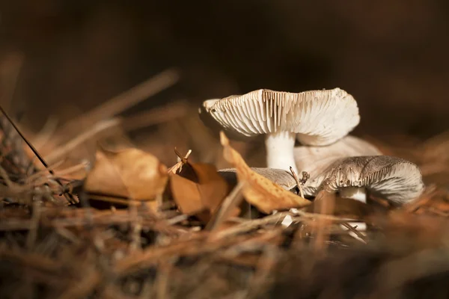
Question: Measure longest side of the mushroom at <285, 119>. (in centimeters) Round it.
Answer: Around 6 cm.

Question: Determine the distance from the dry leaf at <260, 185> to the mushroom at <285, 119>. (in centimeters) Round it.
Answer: Around 4 cm.

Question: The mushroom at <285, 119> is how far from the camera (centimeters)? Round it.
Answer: Around 25 cm.

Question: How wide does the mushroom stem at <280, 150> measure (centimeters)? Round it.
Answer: Around 1 cm.

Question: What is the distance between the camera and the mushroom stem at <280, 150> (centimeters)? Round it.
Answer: Around 26 cm.

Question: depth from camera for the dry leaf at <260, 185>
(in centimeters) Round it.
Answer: Around 21 cm.

